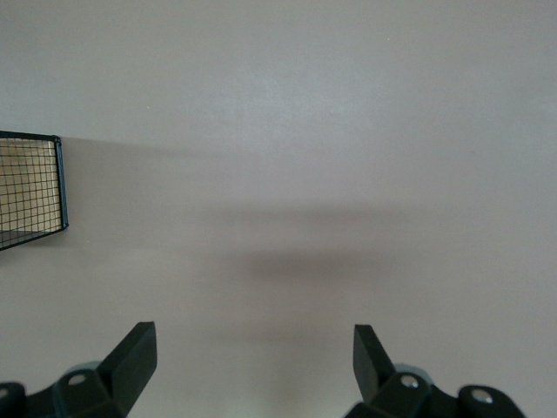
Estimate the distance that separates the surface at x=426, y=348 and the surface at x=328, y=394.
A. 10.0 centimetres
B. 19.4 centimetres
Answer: B
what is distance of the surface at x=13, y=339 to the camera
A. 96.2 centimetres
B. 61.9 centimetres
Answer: B
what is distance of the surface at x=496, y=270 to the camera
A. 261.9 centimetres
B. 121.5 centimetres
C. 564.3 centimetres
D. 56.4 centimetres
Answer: D
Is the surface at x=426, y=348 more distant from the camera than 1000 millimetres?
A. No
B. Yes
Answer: A
